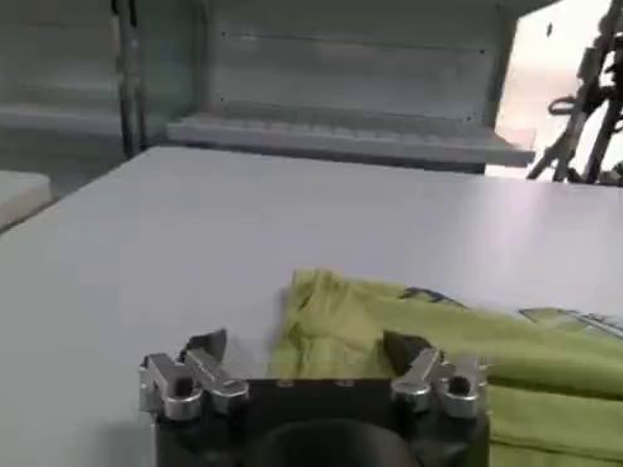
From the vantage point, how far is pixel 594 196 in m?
0.54

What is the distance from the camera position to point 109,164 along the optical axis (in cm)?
139.9

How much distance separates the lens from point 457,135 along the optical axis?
1168 millimetres

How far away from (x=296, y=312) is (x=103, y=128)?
3.221 ft

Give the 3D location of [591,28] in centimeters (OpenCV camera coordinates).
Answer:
(81.3, -59.6, 127.7)

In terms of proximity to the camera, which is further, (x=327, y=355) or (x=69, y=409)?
(x=327, y=355)

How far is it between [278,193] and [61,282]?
239 mm

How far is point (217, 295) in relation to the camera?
0.26 meters

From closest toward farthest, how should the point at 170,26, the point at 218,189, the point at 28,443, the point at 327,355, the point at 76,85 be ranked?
the point at 28,443
the point at 327,355
the point at 218,189
the point at 170,26
the point at 76,85

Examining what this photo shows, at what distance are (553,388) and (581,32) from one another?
4.704 ft

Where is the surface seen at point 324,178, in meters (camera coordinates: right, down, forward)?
(0.014, -0.067, 0.514)

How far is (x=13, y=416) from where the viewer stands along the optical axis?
0.17m

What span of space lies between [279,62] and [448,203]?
1.01 metres

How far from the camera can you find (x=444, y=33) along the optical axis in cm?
126.4

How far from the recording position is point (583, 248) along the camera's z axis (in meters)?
0.38

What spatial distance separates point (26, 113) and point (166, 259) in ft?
3.40

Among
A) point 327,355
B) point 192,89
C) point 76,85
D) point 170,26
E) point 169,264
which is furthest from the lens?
point 76,85

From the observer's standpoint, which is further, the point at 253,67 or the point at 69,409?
the point at 253,67

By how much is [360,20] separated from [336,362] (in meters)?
1.26

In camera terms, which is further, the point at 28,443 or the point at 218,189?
the point at 218,189

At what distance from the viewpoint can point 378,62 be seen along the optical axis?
4.257ft

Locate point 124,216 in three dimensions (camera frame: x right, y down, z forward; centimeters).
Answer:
(-16.7, -1.5, 36.3)

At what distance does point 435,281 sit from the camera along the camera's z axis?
305 millimetres
